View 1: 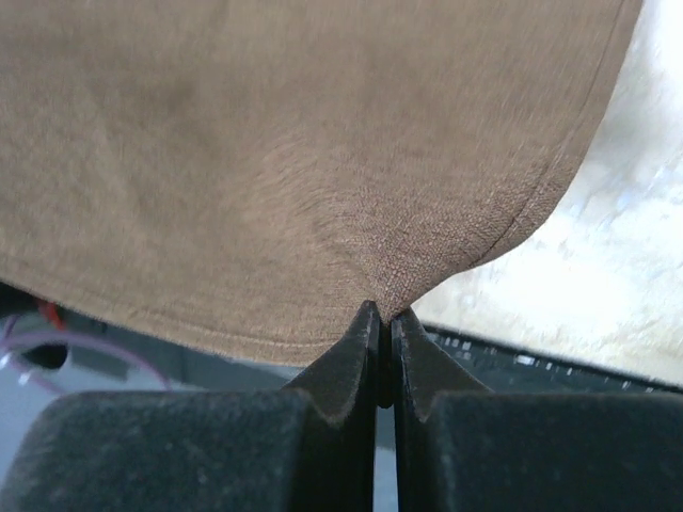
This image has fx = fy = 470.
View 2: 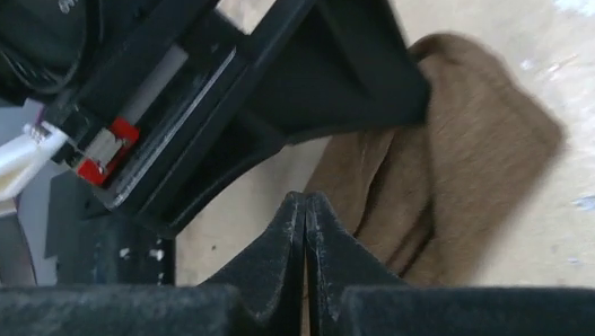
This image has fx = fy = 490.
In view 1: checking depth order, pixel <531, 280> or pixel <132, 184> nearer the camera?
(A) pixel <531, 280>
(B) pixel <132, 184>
(B)
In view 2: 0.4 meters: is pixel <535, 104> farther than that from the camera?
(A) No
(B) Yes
(A)
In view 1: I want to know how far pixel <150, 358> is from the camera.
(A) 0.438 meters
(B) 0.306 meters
(A)
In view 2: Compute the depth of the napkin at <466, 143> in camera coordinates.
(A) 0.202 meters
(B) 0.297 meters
(A)
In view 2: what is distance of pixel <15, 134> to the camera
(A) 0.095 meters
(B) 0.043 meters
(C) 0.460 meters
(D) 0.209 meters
(C)
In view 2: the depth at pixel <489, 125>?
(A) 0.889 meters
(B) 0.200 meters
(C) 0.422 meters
(B)
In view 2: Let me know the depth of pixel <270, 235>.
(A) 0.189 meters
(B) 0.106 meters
(B)
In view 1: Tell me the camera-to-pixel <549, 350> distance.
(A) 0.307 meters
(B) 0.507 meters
(A)
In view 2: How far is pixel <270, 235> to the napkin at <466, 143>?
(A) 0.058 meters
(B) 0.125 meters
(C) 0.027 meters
(B)
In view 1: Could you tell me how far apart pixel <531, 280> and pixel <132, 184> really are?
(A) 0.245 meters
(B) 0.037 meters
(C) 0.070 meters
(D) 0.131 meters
(A)
